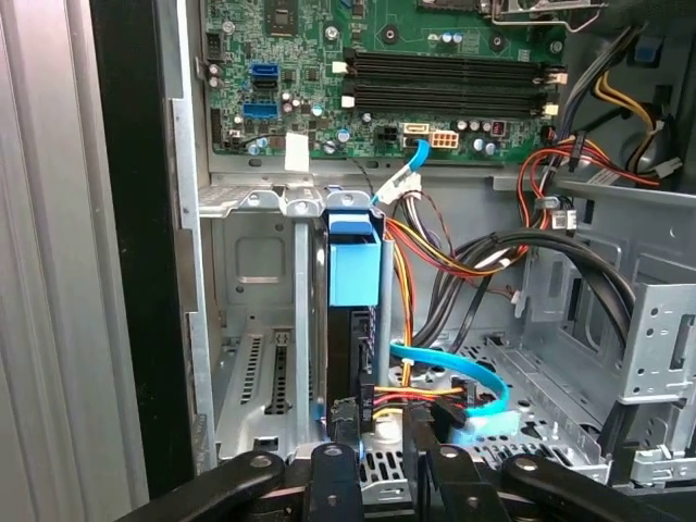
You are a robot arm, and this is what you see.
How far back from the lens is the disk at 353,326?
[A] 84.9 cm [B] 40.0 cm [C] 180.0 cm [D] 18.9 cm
D

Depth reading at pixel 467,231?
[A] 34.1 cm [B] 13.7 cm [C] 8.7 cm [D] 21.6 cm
A

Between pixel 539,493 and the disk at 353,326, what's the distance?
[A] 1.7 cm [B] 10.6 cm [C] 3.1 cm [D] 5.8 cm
B

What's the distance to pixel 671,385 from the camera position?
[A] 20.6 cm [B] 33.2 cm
A

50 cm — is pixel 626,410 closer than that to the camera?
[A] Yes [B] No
A

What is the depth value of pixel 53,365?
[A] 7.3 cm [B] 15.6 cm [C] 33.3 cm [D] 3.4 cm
C

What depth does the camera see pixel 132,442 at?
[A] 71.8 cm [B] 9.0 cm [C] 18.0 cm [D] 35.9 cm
D

